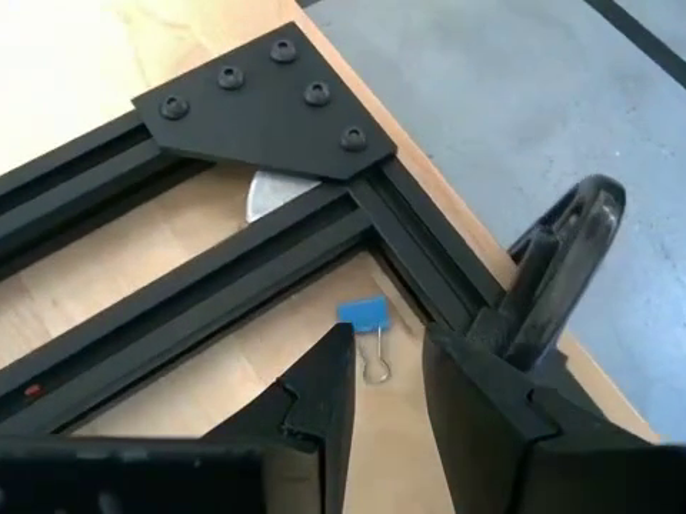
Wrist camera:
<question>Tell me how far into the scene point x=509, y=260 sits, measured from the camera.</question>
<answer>Maybe 6.0 in.</answer>
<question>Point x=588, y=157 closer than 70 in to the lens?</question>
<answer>Yes</answer>
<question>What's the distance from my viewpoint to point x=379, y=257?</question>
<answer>Somewhere near 6.0 in.</answer>
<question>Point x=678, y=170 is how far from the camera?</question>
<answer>I'd say 46.5 in.</answer>
